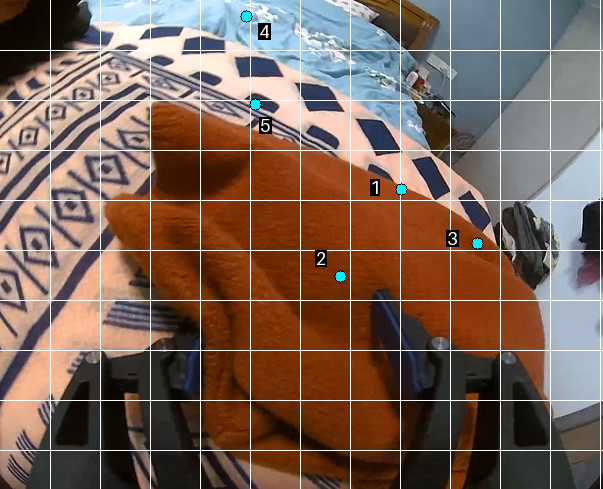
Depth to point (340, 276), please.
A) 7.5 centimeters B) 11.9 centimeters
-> B)
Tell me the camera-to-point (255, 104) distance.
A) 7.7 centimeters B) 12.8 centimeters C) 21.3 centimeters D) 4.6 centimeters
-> C)
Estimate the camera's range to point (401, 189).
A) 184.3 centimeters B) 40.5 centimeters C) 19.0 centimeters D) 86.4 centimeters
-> C)
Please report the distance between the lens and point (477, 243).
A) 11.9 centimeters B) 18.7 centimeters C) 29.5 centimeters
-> B)
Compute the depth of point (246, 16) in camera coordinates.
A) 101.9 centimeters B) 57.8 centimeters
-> B)
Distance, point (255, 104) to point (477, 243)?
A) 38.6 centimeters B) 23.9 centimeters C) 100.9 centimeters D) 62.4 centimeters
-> B)
